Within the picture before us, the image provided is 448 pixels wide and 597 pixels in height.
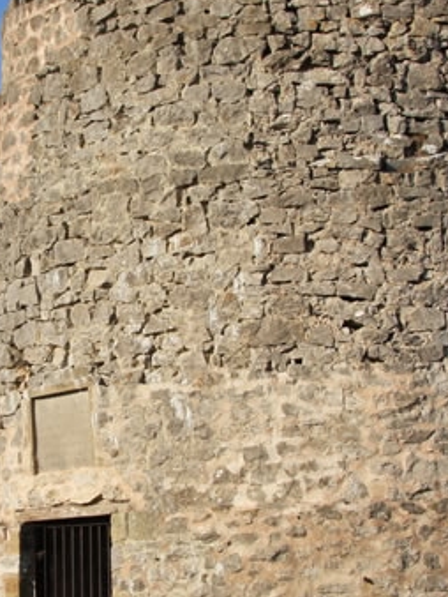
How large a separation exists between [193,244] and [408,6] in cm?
240

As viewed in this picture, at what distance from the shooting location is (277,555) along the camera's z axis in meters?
9.27

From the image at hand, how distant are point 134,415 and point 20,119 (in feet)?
9.39

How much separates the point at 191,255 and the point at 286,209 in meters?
0.80

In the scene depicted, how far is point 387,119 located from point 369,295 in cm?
135

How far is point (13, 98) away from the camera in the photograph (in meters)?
11.4

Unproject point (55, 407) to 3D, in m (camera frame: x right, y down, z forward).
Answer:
(-1.31, 0.85, 10.46)

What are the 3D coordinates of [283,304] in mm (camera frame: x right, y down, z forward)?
(425, 45, 9617)

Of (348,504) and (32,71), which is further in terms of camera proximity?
(32,71)

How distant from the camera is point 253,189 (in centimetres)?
985

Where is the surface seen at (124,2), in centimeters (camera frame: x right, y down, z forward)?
(-78, -232, 1066)

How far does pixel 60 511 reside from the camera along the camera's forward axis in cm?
1026

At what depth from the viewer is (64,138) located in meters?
10.8

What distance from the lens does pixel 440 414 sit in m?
9.31

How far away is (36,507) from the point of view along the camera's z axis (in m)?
10.4

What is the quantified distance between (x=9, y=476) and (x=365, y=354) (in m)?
3.21

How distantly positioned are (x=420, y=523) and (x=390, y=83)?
10.6 feet

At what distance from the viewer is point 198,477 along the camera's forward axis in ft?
31.6

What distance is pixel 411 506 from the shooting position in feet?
30.0
